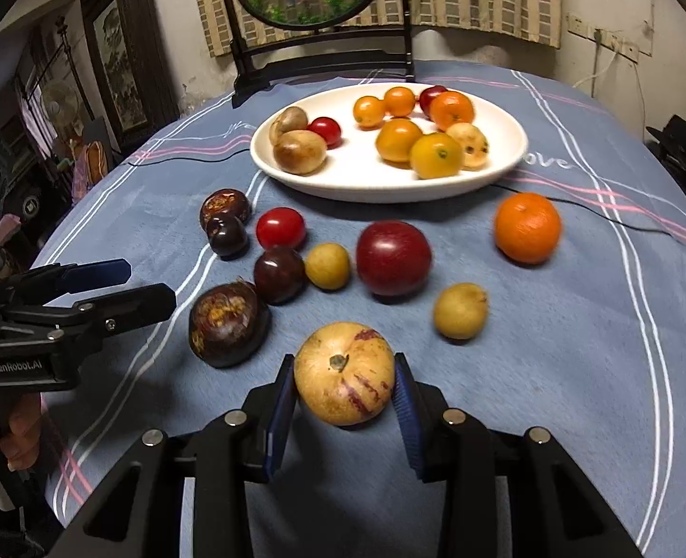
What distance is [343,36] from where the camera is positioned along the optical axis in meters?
0.404

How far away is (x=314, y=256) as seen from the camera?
153mm

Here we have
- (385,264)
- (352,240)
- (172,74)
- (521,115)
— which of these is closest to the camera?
(385,264)

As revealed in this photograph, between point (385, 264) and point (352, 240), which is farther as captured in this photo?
point (352, 240)

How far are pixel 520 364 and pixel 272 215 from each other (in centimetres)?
16.2

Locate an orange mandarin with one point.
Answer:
(527, 227)

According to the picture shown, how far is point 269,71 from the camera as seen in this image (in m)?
0.485

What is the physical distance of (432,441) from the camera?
6.6 centimetres

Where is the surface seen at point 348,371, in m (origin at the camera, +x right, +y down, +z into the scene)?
(0.002, 0.031, 0.097)

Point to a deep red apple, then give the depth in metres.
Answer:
(393, 256), 0.130 metres

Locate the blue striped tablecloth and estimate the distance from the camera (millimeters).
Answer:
(563, 358), 113 millimeters

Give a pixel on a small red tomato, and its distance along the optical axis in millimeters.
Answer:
[281, 227], 173 millimeters

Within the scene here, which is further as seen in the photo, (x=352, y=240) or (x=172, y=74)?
(x=172, y=74)

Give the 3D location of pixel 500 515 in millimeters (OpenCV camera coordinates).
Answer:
(64, 95, 76)

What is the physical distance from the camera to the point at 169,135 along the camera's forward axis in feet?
1.358

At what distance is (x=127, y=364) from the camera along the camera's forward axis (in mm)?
146

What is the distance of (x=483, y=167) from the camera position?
0.208m

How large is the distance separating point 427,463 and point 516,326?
0.100m

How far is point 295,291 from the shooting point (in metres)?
0.158

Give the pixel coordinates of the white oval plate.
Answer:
[502, 160]

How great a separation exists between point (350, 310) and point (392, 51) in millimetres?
1175

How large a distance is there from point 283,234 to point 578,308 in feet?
0.598
